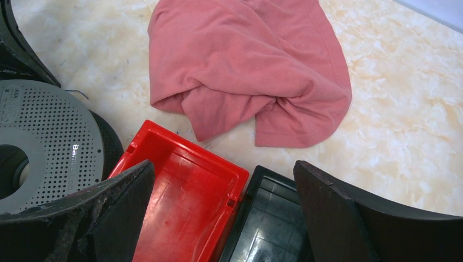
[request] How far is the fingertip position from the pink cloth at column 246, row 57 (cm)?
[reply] 18.9 centimetres.
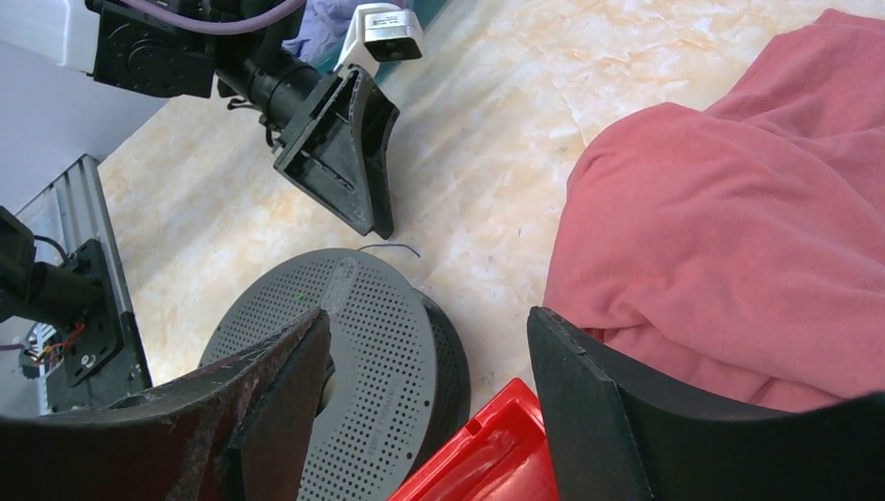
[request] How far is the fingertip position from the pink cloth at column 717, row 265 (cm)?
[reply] 18.1 centimetres.
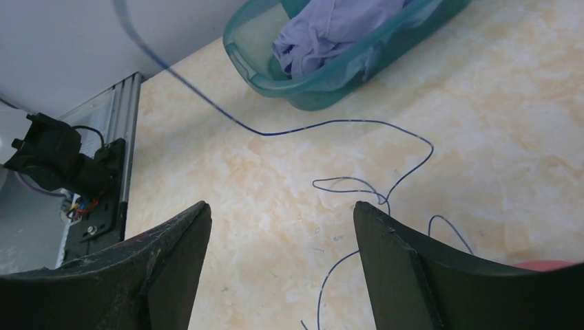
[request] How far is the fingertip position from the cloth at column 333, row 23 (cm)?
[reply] 31.1 centimetres.
